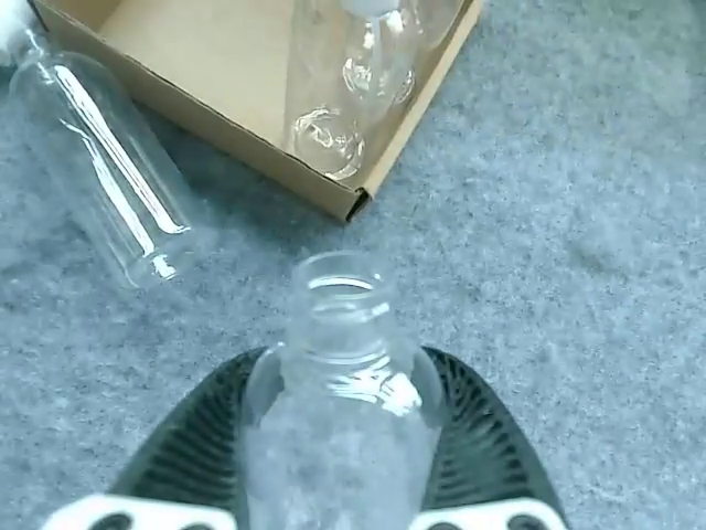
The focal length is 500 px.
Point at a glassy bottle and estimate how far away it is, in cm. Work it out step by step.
Pixel: (124, 188)
Edges: (18, 35), (178, 272)
Apparent size = sqrt((178 - 18)**2 + (272 - 35)**2) = 286 px
Physical size ~ 12.1 cm
Distance = focal length * physical size / apparent size = 500 * 12.1 / 286 = 21.2 cm
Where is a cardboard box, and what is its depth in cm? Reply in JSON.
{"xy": [204, 61], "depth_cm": 23.5}
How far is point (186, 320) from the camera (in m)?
0.209
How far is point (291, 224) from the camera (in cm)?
22.7
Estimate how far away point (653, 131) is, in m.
0.282
